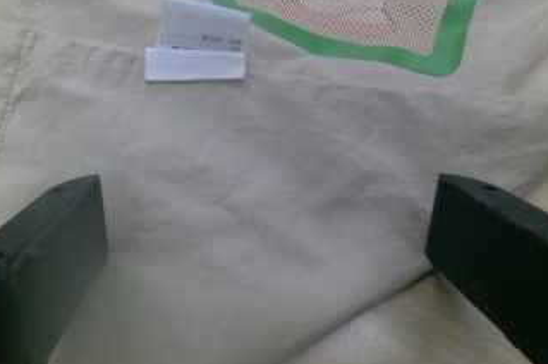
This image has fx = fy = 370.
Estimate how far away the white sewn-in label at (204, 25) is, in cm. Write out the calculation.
Real span ≈ 2.6 cm
Opposite edges: (163, 20), (248, 32)
Apparent span = √((248 - 163)² + (32 - 20)²) = 86 px
Depth = focal length · real span / apparent span = 370 · 2.6 / 86 = 11.2 cm
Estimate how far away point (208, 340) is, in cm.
8.7
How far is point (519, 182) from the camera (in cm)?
10.1
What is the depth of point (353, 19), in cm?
13.8
